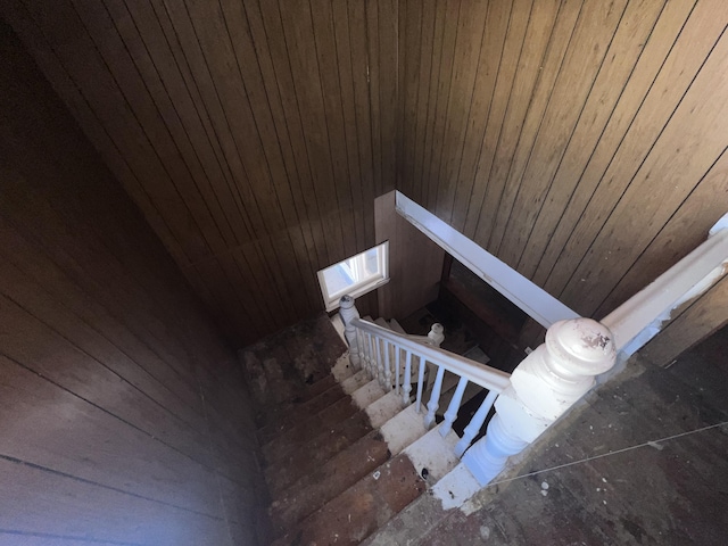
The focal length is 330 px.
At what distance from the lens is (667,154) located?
1389 mm

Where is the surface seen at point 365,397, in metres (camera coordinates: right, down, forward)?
(0.01, 1.02, 2.73)

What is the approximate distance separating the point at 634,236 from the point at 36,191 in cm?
249

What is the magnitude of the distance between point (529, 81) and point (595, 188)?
639 millimetres

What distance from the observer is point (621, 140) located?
149cm

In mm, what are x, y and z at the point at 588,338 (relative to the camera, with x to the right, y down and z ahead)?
(521, 152, 770)

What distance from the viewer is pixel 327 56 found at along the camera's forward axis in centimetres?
212

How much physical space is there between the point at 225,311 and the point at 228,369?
0.59m

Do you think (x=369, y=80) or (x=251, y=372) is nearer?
(x=369, y=80)

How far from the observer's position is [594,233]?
1.81m

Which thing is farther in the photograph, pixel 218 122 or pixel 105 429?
pixel 218 122

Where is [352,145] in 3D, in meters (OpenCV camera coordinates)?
(-0.10, -1.02, 2.65)

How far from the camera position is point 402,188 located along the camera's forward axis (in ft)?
10.5

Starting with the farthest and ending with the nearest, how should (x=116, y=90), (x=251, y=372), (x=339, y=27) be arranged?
(x=251, y=372) > (x=339, y=27) > (x=116, y=90)

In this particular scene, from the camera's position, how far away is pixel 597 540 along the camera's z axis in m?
1.33

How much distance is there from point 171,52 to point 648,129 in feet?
7.53

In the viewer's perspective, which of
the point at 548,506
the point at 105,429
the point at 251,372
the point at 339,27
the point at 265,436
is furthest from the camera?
the point at 251,372

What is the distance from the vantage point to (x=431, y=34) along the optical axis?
81.4 inches

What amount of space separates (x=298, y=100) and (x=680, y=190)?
2.12 metres

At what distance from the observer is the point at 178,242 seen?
2443mm

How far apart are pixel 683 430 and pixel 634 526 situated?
22.0 inches

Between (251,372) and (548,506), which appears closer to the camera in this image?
(548,506)

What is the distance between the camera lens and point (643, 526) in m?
1.35
